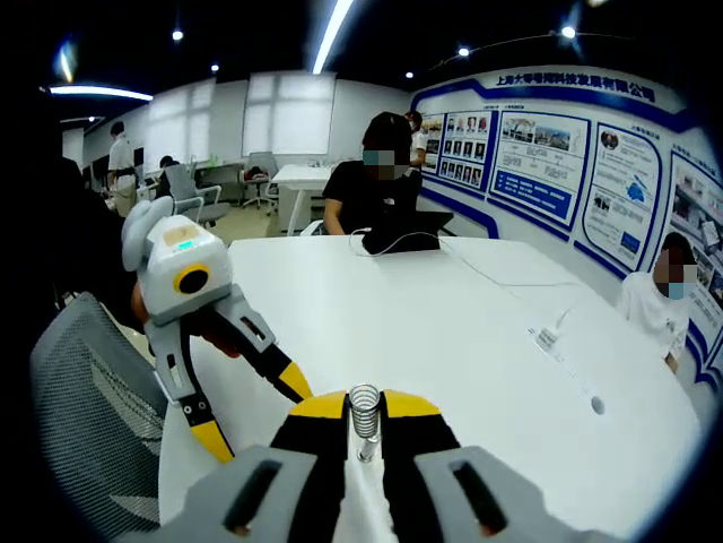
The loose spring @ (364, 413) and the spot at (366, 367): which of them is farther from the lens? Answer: the spot at (366, 367)
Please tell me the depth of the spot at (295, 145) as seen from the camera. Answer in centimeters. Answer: about 375.3 centimeters
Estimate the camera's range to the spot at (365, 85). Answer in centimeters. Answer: about 345.8 centimeters
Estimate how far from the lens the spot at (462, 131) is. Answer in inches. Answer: about 104.9 inches
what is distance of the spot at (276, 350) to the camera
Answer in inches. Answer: about 6.9 inches
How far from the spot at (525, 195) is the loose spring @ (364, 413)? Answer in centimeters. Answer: about 264.2 centimeters
